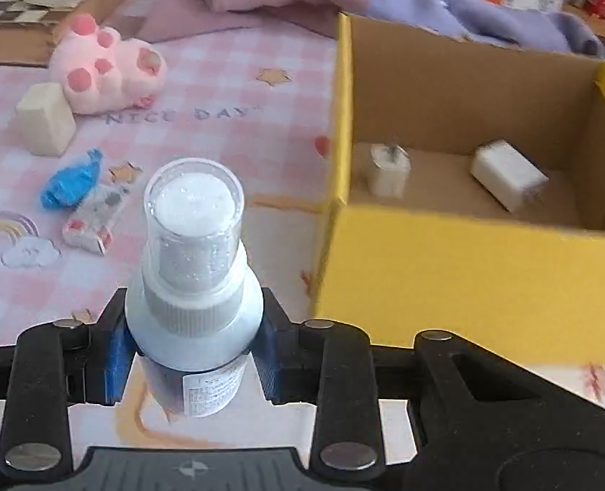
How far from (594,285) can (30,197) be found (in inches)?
15.78

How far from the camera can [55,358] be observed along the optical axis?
0.256 ft

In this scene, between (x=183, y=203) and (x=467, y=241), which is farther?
(x=467, y=241)

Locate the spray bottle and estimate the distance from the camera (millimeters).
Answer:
(194, 270), 87 millimeters

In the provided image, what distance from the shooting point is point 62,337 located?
89 mm

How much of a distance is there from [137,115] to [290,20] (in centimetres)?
25.3

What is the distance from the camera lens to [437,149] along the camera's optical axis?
1.535 feet

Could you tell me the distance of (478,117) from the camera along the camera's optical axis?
44.0cm

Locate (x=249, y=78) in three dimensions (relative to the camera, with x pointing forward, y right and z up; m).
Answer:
(0.531, -0.052, 0.170)

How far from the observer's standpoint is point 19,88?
0.489 meters

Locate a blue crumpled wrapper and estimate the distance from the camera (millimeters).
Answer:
[72, 184], 367 millimeters

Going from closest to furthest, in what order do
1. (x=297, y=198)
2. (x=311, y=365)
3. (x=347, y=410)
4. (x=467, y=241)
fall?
(x=347, y=410) < (x=311, y=365) < (x=467, y=241) < (x=297, y=198)

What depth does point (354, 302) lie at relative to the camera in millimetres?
292

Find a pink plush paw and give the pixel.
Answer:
(111,69)

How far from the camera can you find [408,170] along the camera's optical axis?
0.410 metres

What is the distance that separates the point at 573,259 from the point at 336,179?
0.432 feet

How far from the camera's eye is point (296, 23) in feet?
2.019

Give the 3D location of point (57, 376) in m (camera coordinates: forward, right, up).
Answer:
(0.073, -0.035, -0.021)

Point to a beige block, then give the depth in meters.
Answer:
[47,119], 0.393 meters

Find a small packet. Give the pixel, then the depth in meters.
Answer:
[97, 220], 0.360 meters

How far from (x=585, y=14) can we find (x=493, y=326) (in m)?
0.632

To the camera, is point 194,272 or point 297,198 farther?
point 297,198
